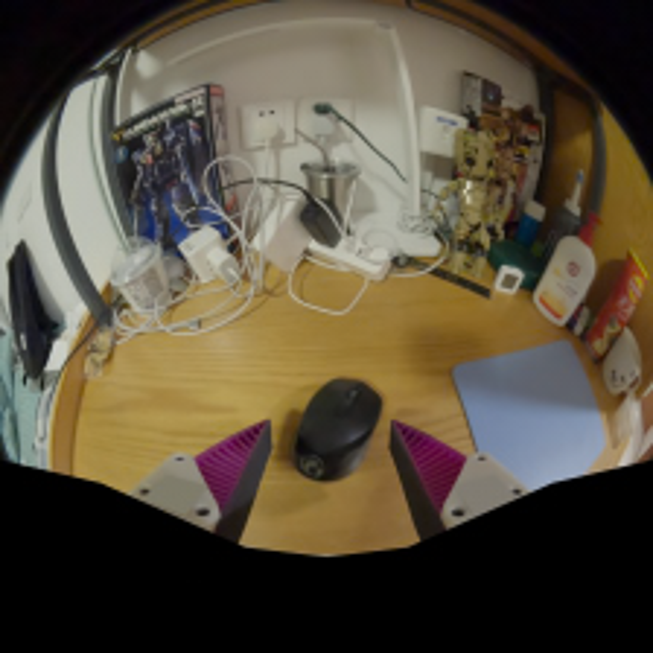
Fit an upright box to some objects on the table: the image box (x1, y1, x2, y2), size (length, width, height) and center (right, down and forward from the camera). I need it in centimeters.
- black computer mouse: [294, 379, 382, 481], [8.8, 5.6, 3.5], [0.9, 8.8, 20.2] cm

